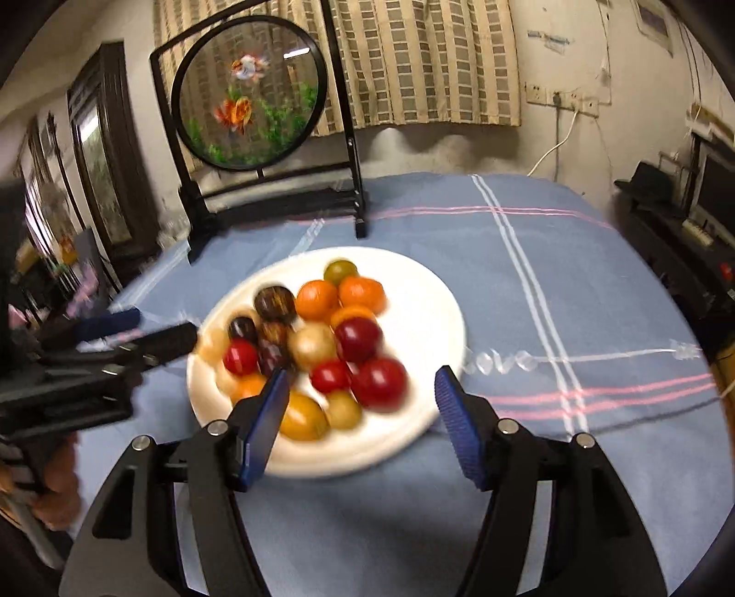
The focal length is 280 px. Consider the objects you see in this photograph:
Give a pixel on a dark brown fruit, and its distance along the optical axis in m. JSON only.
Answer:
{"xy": [275, 302], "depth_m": 0.271}

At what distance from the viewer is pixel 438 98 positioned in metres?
0.764

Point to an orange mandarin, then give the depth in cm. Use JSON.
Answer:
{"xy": [317, 301], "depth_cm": 25.8}

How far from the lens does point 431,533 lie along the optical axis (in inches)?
5.08

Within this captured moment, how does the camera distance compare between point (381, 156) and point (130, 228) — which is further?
point (130, 228)

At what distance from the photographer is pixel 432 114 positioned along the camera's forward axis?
0.799 meters

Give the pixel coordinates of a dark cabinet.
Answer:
[106,152]

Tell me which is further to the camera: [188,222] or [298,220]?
[188,222]

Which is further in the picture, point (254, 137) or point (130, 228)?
point (130, 228)

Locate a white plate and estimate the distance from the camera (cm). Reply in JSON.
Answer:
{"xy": [426, 312], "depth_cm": 25.9}

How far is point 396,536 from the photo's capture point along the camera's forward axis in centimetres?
13.2

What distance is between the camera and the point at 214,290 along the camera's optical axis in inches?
14.59

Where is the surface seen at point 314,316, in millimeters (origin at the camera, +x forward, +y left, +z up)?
(260, 46, -15)

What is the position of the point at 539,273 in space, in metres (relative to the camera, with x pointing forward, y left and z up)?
(0.281, -0.202, 0.031)

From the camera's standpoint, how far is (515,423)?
73 mm

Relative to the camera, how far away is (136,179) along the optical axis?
3.416ft

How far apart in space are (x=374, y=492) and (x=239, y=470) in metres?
0.135

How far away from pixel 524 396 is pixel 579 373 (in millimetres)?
57

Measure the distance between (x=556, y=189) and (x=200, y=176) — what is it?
1.444m

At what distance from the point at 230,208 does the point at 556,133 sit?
111.9 centimetres

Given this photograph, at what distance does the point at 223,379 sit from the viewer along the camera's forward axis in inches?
8.43
